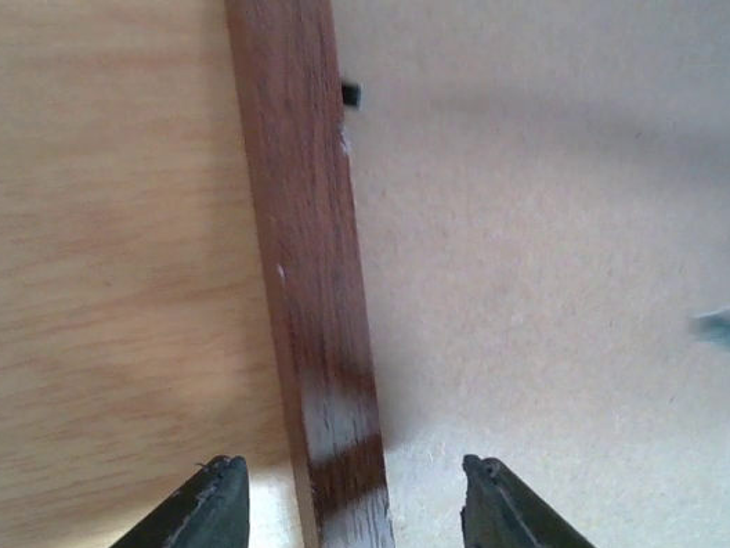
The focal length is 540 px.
Side offset from my fingertips to the dark reddish-brown rail located at [278, 7]? Answer: 1.3 cm left
How far forward until the jaws are level with the dark reddish-brown rail located at [278, 7]? Answer: 3.0 cm
